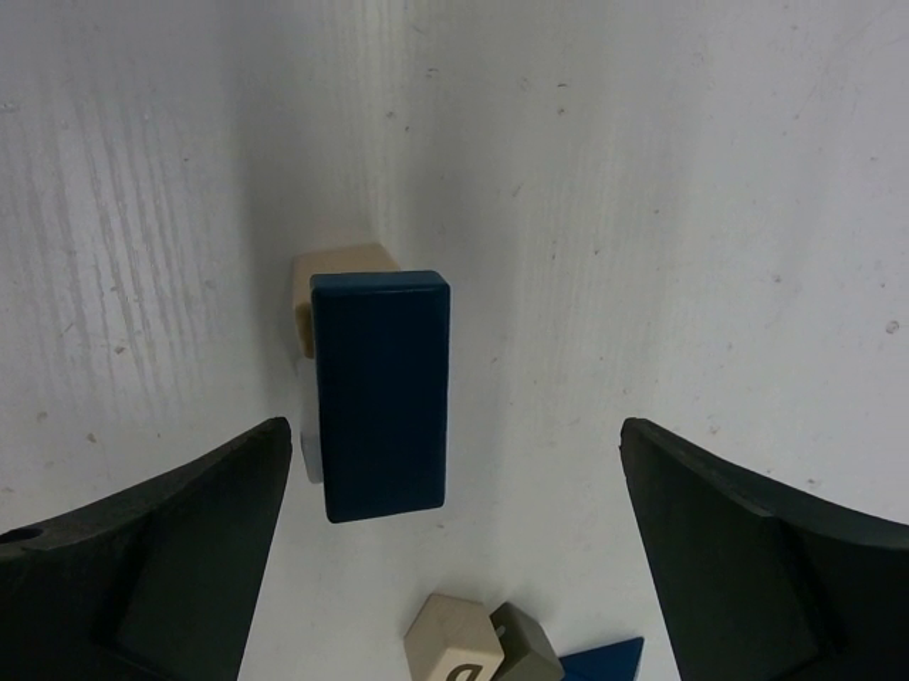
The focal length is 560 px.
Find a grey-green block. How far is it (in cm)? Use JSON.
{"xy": [524, 646], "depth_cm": 24.2}
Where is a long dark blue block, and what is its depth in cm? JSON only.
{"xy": [385, 427], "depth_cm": 13.0}
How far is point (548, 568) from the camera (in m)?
0.26
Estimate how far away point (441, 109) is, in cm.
17.4
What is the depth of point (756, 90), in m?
0.20
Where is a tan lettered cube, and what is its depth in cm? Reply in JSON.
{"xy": [452, 646], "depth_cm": 22.4}
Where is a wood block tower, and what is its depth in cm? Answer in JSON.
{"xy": [372, 356], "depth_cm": 12.2}
